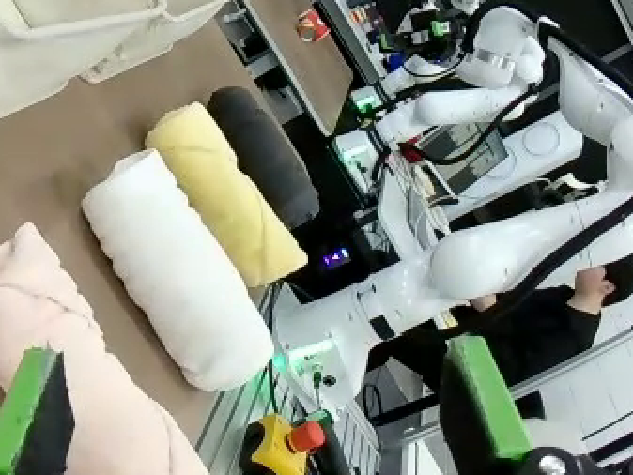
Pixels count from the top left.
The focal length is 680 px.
[INFO] the point at (x=64, y=122) distance from lens: 0.59 m
[INFO] the point at (x=87, y=278)-the point at (x=624, y=241) closer to camera: the point at (x=87, y=278)
[INFO] the point at (x=98, y=447) depth from viewpoint: 0.38 m
[INFO] the point at (x=98, y=447) to the point at (x=222, y=102) dist: 0.58 m
